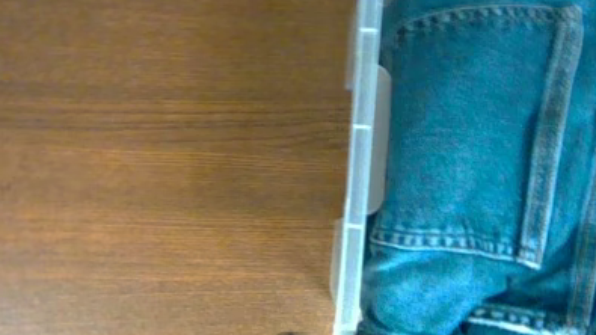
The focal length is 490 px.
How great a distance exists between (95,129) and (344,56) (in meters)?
0.198

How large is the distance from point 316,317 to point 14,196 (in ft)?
0.784

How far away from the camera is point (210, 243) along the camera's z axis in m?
0.375

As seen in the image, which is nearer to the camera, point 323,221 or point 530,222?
point 530,222

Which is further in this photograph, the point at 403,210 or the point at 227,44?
the point at 227,44

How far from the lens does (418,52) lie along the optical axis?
18.5 cm

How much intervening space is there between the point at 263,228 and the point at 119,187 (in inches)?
4.35

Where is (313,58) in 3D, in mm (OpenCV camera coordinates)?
(13, -87, 394)

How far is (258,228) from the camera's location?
37.9 centimetres

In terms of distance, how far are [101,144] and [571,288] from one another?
1.059ft

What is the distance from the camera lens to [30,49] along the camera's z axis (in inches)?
14.80

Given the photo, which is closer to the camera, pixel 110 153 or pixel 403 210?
pixel 403 210

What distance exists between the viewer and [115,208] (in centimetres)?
37.1

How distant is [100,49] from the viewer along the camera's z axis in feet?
1.248

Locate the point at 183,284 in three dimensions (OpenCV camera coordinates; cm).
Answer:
(-8.5, 8.8, 37.1)

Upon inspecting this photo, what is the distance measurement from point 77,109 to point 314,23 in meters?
0.192

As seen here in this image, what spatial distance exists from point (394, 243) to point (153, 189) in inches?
9.59

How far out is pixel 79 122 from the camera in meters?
0.374

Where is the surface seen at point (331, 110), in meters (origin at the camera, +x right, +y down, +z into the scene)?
(0.027, -0.045, 0.392)

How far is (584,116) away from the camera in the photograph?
18.4cm

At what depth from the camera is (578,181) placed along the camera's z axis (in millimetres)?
187
